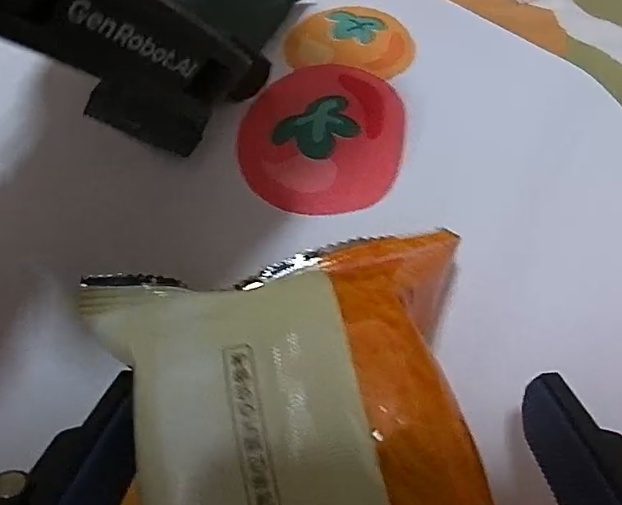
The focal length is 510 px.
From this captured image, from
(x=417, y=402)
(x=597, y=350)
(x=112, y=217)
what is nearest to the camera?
(x=417, y=402)

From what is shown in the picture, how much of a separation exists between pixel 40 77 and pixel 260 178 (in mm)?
105

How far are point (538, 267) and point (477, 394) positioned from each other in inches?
1.66

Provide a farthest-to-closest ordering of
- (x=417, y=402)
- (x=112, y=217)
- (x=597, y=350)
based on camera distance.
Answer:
(x=112, y=217) > (x=597, y=350) > (x=417, y=402)

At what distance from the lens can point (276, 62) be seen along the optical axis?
165 mm

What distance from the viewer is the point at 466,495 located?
7.3cm

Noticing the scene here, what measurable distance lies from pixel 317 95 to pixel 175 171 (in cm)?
5.2

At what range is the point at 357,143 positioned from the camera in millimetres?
154

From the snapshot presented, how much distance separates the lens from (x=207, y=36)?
0.335ft

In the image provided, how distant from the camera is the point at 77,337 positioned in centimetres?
13.7

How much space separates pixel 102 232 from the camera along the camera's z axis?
0.148 meters

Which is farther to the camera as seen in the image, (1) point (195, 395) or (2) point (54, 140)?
(2) point (54, 140)

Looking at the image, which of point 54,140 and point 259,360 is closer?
point 259,360

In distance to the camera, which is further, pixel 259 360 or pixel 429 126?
pixel 429 126

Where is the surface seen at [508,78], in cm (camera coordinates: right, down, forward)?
(7.0, -6.2, 16.2)

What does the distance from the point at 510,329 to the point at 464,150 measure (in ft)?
0.191

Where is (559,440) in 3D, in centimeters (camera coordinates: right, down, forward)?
(5.0, 3.9, 8.8)

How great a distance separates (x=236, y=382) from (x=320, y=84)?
0.113 m

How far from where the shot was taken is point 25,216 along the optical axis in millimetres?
151

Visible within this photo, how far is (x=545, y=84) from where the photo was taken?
0.529 feet

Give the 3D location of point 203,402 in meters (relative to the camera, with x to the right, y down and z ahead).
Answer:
(-0.018, 0.025, 0.080)

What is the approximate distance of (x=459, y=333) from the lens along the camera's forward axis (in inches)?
5.24

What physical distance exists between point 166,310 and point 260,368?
0.080 feet
